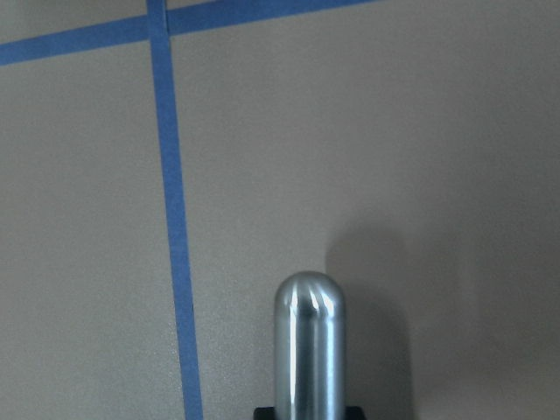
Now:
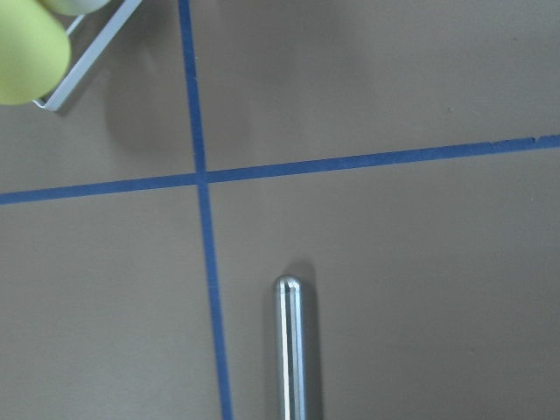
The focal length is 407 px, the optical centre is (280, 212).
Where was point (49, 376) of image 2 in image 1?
out of view
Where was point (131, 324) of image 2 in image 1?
[63, 291]
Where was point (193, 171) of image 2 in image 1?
[144, 11]
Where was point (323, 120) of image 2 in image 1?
out of view
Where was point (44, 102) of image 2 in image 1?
out of view
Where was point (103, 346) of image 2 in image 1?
[30, 317]
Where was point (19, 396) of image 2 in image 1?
out of view
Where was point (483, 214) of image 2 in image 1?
out of view
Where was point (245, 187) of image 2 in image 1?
[241, 43]
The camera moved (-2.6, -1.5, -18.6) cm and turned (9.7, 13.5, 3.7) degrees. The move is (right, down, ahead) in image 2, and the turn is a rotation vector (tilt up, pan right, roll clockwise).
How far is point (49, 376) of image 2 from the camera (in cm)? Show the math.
Match in image 1: out of view, so can't triangulate
Depth ~ 36.8 cm
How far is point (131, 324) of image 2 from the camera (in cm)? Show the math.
Match in image 1: (63, 291)
Lens distortion: small
Corrected for the turn = (63, 291) rotated by (-9.7, -13.5, -3.7) degrees = (-90, 410)
Parallax in x = -90 - 131 = -221 px
Pixels from centre = -90 - 280 = -370 px
Depth = (focal length * move right - pixels from centre * move ahead) / parallax = (407 * (-2.6) - (-370) * (-18.6)) / (-221) = (-1058.2 - 6882) / (-221) = -7940.2 / (-221) = 35.9 cm
